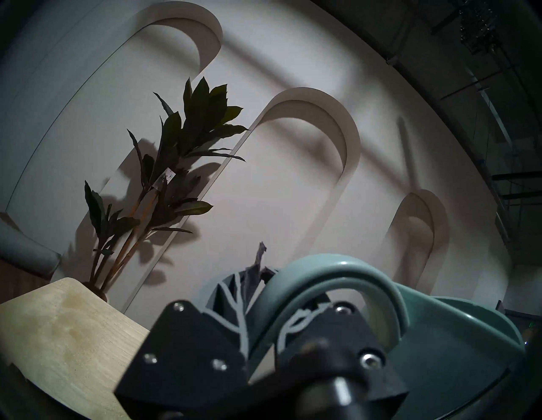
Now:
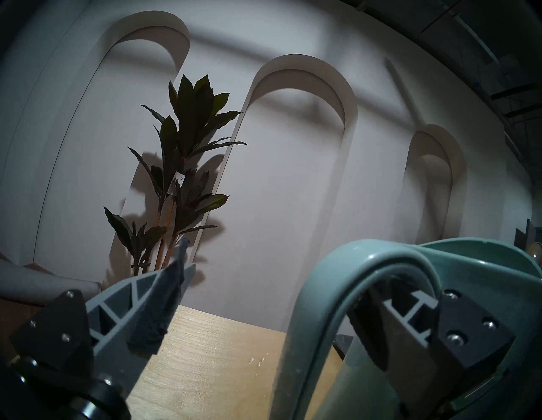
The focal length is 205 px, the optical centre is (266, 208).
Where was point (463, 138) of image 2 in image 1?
[454, 209]
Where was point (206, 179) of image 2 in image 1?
[196, 183]
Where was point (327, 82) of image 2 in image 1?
[338, 124]
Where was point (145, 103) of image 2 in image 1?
[158, 91]
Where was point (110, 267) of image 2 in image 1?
[74, 243]
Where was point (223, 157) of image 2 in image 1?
[218, 166]
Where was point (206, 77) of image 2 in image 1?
[224, 86]
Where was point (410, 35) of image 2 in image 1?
[429, 100]
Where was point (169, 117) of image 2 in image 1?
[177, 113]
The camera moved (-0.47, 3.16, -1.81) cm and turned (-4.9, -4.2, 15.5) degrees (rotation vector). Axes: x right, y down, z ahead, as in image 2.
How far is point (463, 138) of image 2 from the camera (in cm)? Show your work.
In image 1: (454, 209)
Lens distortion: too large to triangulate
Depth by eye ~ 162.7 cm
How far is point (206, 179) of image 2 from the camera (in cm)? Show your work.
In image 1: (196, 183)
Lens distortion: small
With the camera's turn undone = (196, 183) rotated by (4.9, 4.2, -15.5) degrees = (205, 183)
Disparity in y = 183 - 179 = 4 px, too small to triangulate
Depth by eye ~ 122.7 cm
